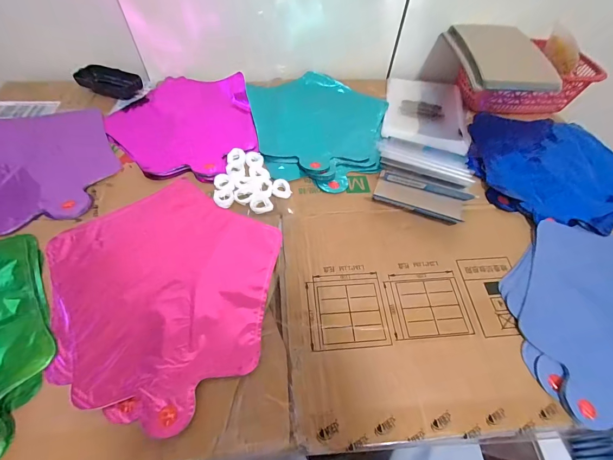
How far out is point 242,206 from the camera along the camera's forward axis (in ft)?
1.306

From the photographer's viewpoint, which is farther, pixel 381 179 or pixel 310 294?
pixel 381 179

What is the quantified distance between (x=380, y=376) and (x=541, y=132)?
1.694 feet

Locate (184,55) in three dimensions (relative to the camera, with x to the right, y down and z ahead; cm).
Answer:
(-21.9, -31.3, 55.8)

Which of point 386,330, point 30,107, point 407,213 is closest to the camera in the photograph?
point 386,330

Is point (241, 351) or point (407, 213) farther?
point (407, 213)

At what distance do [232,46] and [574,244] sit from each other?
24.03 inches

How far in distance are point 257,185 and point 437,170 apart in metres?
0.249

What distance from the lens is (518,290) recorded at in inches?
13.87

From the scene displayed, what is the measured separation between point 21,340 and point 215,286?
18.7cm

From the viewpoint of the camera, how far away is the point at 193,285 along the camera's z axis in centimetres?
33.5

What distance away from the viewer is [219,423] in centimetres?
27.1

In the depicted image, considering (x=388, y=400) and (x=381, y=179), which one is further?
(x=381, y=179)

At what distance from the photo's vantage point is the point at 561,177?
47.6 cm

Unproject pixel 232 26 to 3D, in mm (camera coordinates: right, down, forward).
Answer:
(-125, -347, 530)

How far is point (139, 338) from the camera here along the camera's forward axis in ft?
1.002

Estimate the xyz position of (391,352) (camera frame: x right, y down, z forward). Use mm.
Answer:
(86, 123, 312)

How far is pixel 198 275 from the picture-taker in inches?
13.43

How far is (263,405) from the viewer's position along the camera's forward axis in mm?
284

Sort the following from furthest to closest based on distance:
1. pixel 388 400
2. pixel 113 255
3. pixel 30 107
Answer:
pixel 30 107
pixel 113 255
pixel 388 400

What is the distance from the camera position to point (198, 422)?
27.0 cm

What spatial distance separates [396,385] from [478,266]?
0.175m

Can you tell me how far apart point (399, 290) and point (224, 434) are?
0.220m
